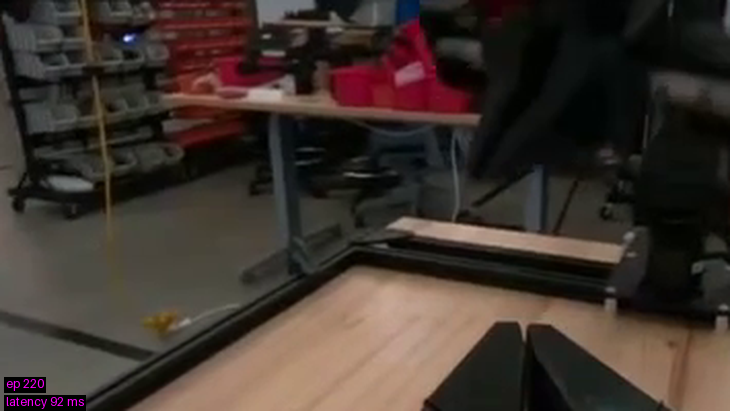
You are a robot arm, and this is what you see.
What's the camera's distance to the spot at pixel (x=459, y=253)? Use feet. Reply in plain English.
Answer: Somewhere near 2.7 feet.
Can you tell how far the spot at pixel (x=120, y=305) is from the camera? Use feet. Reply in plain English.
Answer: It's 10.0 feet away.
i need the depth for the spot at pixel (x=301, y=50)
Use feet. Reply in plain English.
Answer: 9.9 feet, roughly.
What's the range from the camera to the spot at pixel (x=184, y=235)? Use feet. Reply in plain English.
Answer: 12.8 feet or so.
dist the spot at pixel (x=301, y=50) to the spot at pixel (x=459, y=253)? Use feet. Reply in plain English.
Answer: Best guess: 7.7 feet.
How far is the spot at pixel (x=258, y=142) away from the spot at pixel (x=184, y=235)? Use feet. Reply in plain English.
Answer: Close to 4.2 feet.
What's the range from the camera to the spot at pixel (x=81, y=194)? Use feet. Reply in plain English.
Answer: Its depth is about 14.4 feet.
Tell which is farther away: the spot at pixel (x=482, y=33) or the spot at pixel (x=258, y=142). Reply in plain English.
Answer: The spot at pixel (x=258, y=142) is further.
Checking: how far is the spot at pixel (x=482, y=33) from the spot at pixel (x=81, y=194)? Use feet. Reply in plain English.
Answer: Around 14.5 feet.
